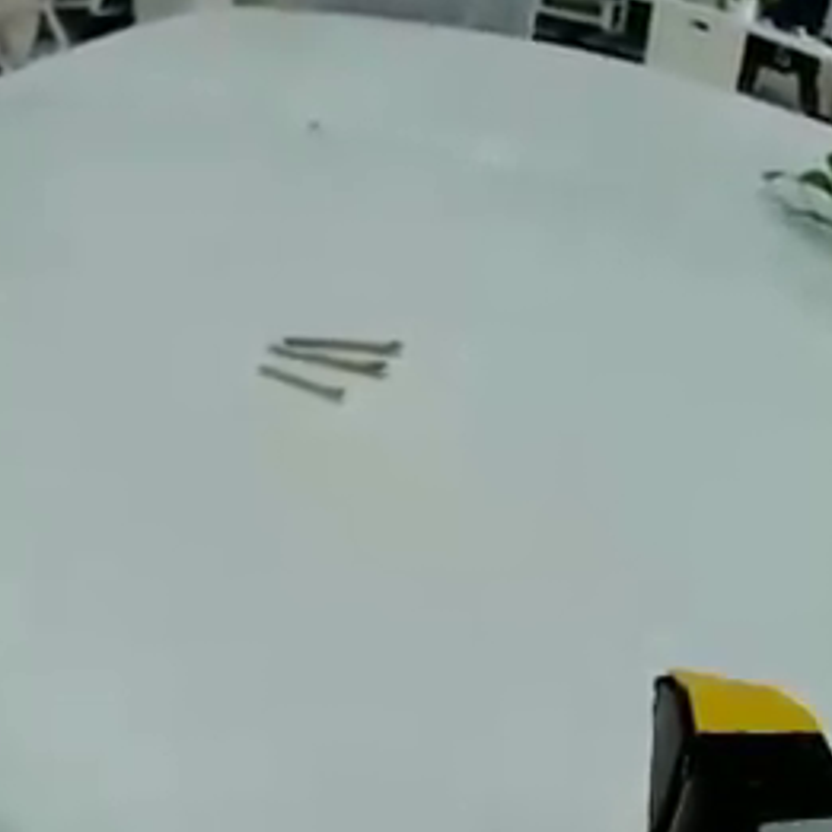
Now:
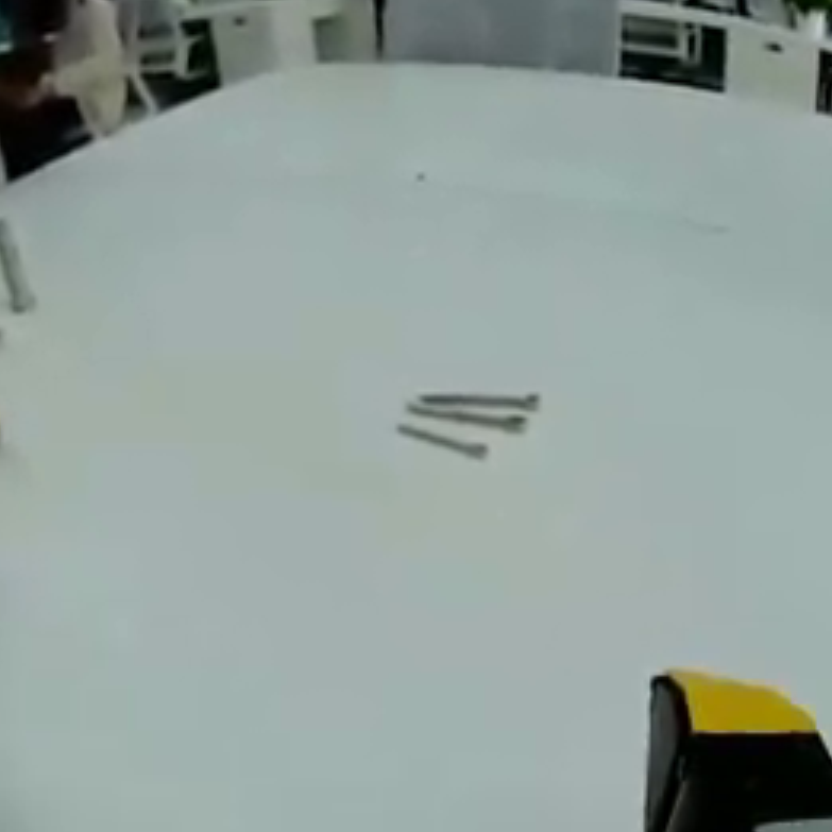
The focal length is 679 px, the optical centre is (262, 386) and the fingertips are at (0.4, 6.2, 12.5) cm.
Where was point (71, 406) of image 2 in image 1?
out of view
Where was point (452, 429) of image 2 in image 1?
[312, 371]
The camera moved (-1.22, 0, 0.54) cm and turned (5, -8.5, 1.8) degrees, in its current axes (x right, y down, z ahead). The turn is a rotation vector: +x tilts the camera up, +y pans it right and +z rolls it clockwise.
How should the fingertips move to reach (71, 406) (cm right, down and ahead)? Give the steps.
Same point in image 1: out of view, so can't triangulate
Depth ~ 33.1 cm
Right of the camera ~ -9.6 cm
Down from the camera ~ 1.0 cm
From the fingertips = (right, down, depth) - fingertips = (-9.6, 1.0, 33.1) - (0.4, 6.2, 12.5) = (-10.0, -5.2, 20.6) cm
Between the fingers? no
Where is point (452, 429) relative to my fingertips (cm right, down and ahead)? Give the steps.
Same point in image 1: (312, 371)
Lens distortion: too large to triangulate
Depth ~ 27.5 cm
Right of the camera ~ 7.9 cm
Down from the camera ~ 1.8 cm
From the fingertips = (right, down, depth) - fingertips = (7.9, 1.8, 27.5) - (0.4, 6.2, 12.5) = (7.5, -4.4, 15.0) cm
Between the fingers? no
